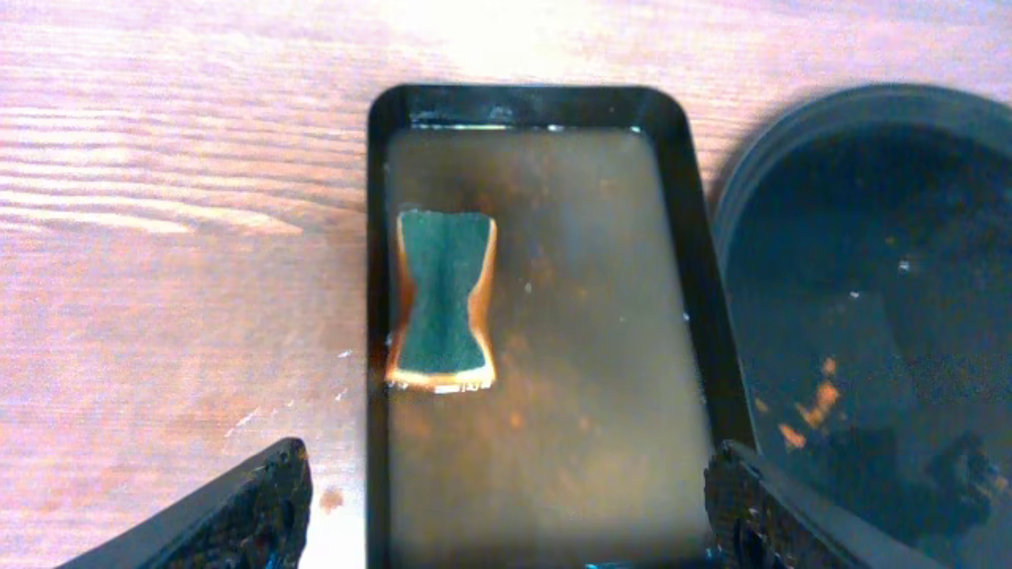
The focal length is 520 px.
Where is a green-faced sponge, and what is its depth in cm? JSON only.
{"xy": [440, 350], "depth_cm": 25.2}
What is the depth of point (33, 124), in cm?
29.8
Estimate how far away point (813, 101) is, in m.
0.347
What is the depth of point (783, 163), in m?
0.342
